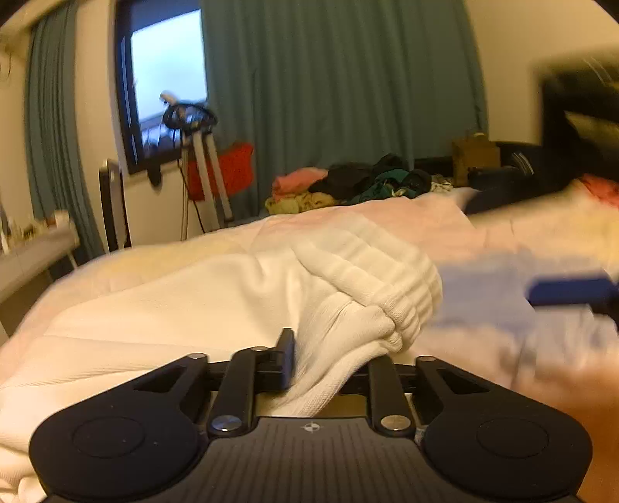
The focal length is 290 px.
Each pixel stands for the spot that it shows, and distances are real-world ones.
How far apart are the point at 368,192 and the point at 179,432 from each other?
118.3 centimetres

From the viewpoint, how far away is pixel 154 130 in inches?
55.96

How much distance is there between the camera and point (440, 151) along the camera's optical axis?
4.959 ft

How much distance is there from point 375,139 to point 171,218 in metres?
1.24

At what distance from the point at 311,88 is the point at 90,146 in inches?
54.56

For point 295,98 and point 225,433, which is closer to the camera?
point 225,433

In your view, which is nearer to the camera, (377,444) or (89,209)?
(377,444)

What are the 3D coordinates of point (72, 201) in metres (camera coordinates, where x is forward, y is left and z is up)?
(1.289, 1.481, 0.411)

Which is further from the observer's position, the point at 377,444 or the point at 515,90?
the point at 515,90

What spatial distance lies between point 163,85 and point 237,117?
606 millimetres

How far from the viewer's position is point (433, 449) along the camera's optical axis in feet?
0.16

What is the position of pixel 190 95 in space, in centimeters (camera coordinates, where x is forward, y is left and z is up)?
(136.8, 71.1, 101.0)

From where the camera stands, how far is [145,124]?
1.40m

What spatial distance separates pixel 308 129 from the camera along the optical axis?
4.573 feet

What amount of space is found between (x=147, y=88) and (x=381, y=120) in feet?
4.72

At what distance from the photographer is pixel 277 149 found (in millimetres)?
1401

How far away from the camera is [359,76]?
1319mm

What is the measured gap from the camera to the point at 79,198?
4.290 ft

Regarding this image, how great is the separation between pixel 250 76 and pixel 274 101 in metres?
0.21

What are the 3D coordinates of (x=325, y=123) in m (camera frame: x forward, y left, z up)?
(1.404, -0.070, 0.768)

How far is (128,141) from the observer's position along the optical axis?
1.38 meters
